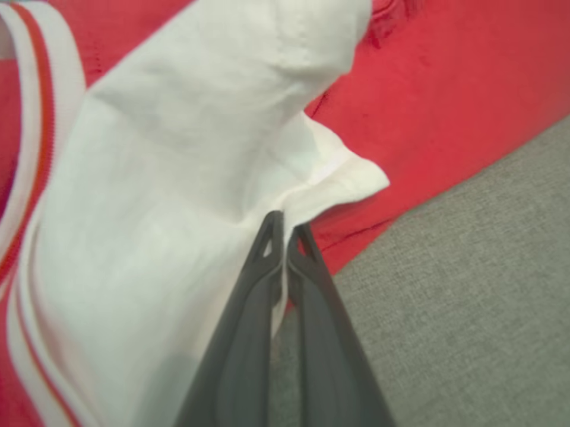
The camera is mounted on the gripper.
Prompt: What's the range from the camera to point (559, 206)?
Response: 5.2 inches

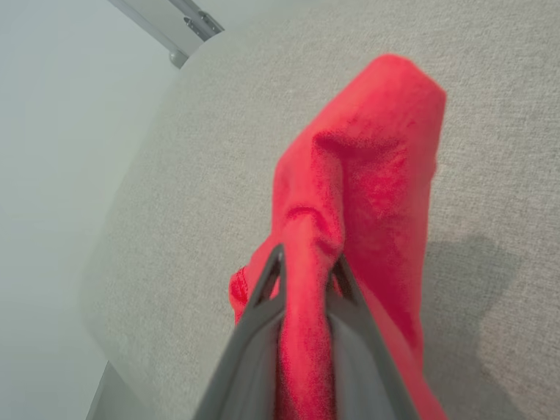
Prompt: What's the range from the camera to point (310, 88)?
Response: 14.0 inches

